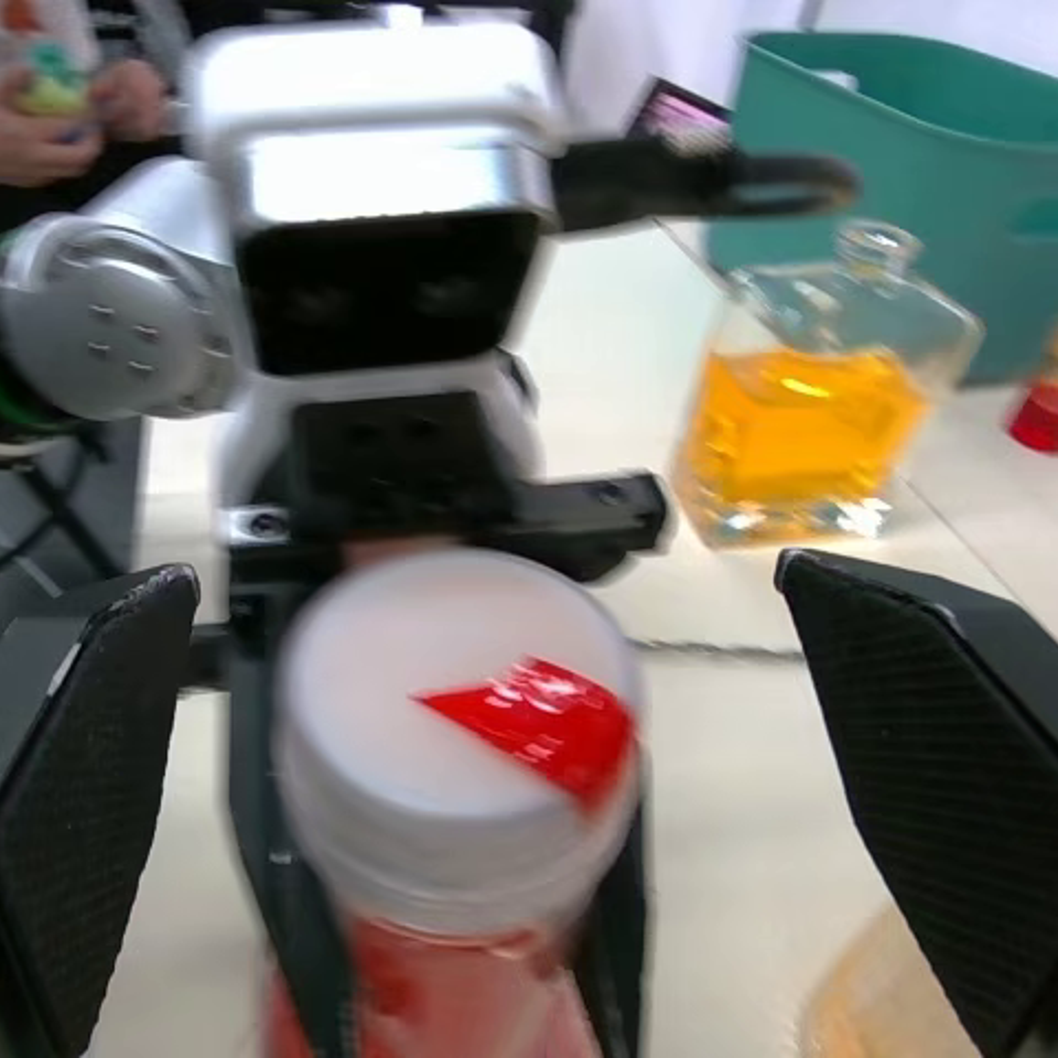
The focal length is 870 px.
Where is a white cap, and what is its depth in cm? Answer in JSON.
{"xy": [433, 836], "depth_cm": 7.6}
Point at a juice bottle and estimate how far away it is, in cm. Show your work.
Position in the image: (829, 358)
Edges: (734, 544), (896, 231)
Span in the image = √((896 − 734)² + (544 − 231)²) = 352 px
Physical span ≈ 14.5 cm
Depth = focal length × physical span ÷ span in the image = 870 × 14.5 ÷ 352 = 35.8 cm
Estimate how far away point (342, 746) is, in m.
0.078
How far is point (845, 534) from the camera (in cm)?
41.0
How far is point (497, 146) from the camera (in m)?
0.106
